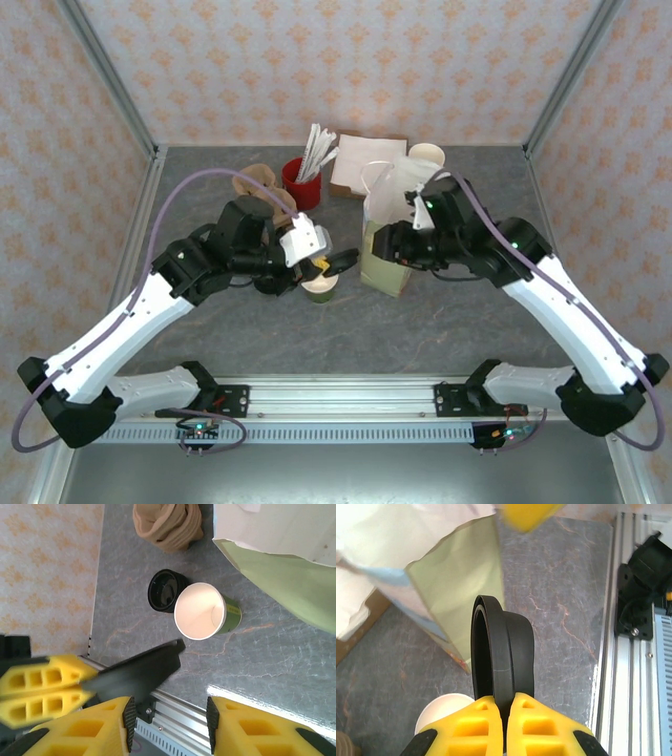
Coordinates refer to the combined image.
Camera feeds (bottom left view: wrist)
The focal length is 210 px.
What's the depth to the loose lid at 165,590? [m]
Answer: 0.448 m
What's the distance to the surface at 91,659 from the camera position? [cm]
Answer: 71.9 cm
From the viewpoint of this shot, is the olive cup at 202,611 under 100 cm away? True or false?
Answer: True
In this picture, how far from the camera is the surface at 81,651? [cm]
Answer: 78.5 cm
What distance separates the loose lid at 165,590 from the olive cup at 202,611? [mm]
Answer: 104 mm
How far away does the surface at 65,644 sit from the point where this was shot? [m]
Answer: 0.736 m
